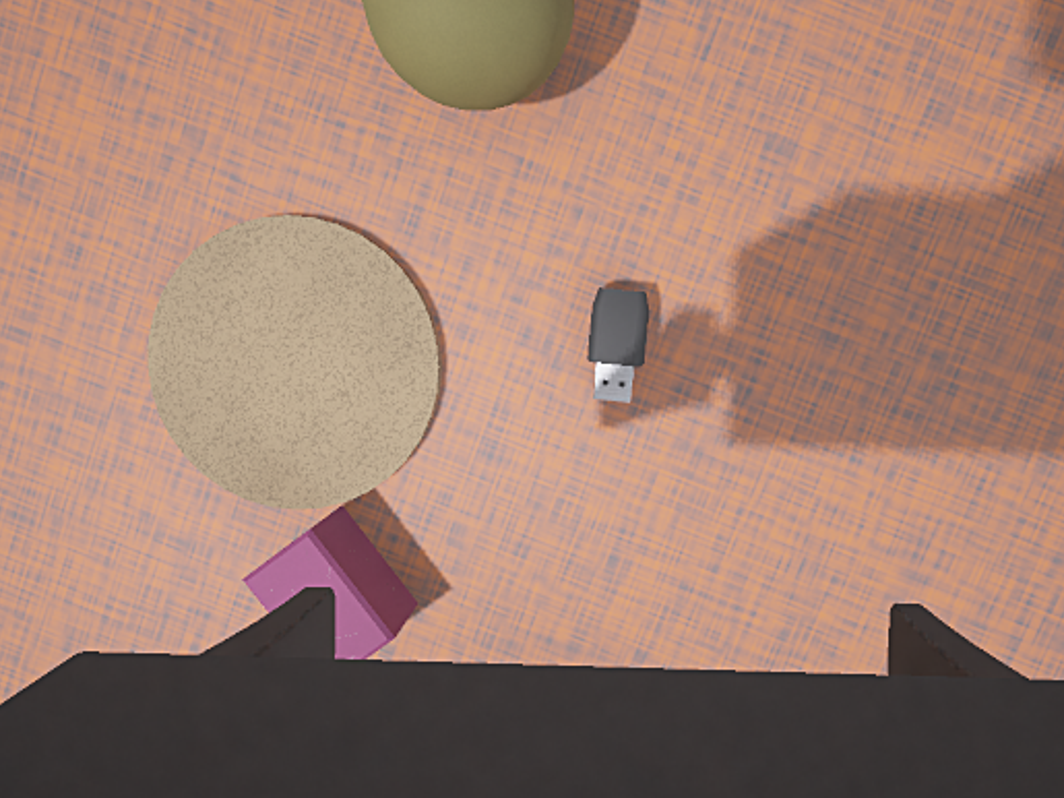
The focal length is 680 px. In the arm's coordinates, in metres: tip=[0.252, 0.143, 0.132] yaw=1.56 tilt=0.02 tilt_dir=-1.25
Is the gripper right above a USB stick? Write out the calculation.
USB stick: pixel (616, 342)
Going straight down, the gripper lands at: (618, 484)
Offset right in the image ~ -0.001 m
Offset up in the image ~ 0.048 m
Image right, in the arm's axes = (cos(yaw), sin(yaw)) = (cos(1.56), sin(1.56)) = (0.011, 1.000)
Image up, in the arm's axes = (-sin(yaw), cos(yaw)) = (-1.000, 0.011)
Move = offset right * image right + offset up * image up = -0.001 * (0.011, 1.000) + 0.048 * (-1.000, 0.011) = (-0.048, 0.000) m
Target = tip + move = (0.252, 0.143) + (-0.048, 0.000) = (0.204, 0.143) m
Distance to move = sqrt((-0.048)**2 + 0.000**2) = 0.048 m
Lined up (within 0.02 m)? 0.048 >= 0.02, so no
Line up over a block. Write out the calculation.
Block: pixel (352, 575)
Going straight down, the gripper lands at: (618, 484)
Offset right in the image ~ -0.081 m
Offset up in the image ~ -0.025 m
Image right, in the arm's axes = (cos(yaw), sin(yaw)) = (cos(1.56), sin(1.56)) = (0.011, 1.000)
Image up, in the arm's axes = (-sin(yaw), cos(yaw)) = (-1.000, 0.011)
Move = offset right * image right + offset up * image up = -0.081 * (0.011, 1.000) + (-0.025) * (-1.000, 0.011) = (0.024, -0.081) m
Target = tip + move = (0.252, 0.143) + (0.024, -0.081) = (0.276, 0.062) m
Distance to move = sqrt(0.024**2 + (-0.081)**2) = 0.084 m
Lined up to begin with (within 0.02 m)? 0.084 >= 0.02, so no
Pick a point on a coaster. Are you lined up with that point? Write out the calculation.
Coaster: pixel (294, 362)
Going straight down, the gripper lands at: (618, 484)
Offset right in the image ~ -0.106 m
Offset up in the image ~ 0.038 m
Image right, in the arm's axes = (cos(yaw), sin(yaw)) = (cos(1.56), sin(1.56)) = (0.011, 1.000)
Image up, in the arm's axes = (-sin(yaw), cos(yaw)) = (-1.000, 0.011)
Move = offset right * image right + offset up * image up = -0.106 * (0.011, 1.000) + 0.038 * (-1.000, 0.011) = (-0.039, -0.106) m
Target = tip + move = (0.252, 0.143) + (-0.039, -0.106) = (0.213, 0.037) m
Distance to move = sqrt((-0.039)**2 + (-0.106)**2) = 0.113 m
Lined up (within 0.02 m)? 0.113 >= 0.02, so no
